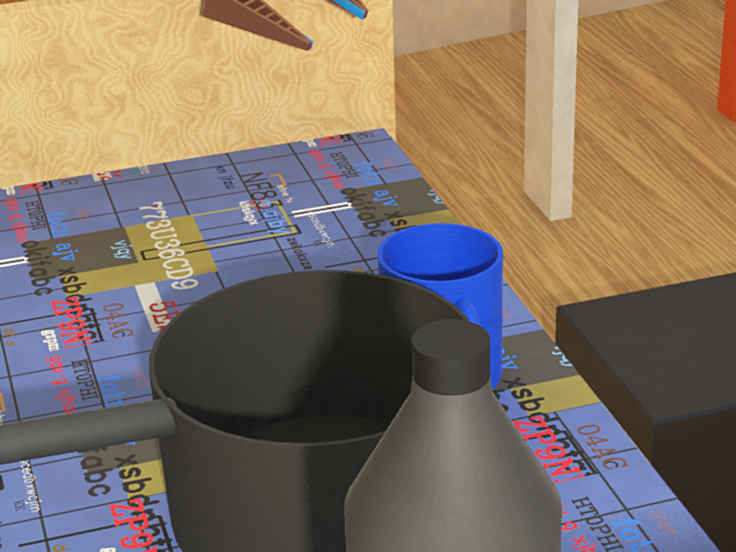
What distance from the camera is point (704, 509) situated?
2240 mm

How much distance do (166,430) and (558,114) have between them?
220.4 centimetres

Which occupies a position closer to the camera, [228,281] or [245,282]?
[245,282]

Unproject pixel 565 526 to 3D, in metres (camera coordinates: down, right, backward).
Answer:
(0.156, 0.122, -1.028)

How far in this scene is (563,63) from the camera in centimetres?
302.4

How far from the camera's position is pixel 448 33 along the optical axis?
13.079 feet

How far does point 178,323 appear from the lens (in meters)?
1.04

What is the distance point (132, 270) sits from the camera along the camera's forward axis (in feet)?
4.38

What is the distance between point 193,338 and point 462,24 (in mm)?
3023

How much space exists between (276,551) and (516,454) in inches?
13.45

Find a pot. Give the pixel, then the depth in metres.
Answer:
(264, 388), 1.116 metres

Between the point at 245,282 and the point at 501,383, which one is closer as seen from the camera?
the point at 245,282

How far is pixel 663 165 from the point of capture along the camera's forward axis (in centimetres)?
338.3

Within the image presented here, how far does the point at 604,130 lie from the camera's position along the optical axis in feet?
11.62

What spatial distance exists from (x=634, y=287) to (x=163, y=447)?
80.78 inches

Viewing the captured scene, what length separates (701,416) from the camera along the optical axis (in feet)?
7.09

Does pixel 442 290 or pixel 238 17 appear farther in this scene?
pixel 238 17

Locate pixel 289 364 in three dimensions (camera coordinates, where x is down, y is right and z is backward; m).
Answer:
(0.060, -0.053, -1.114)
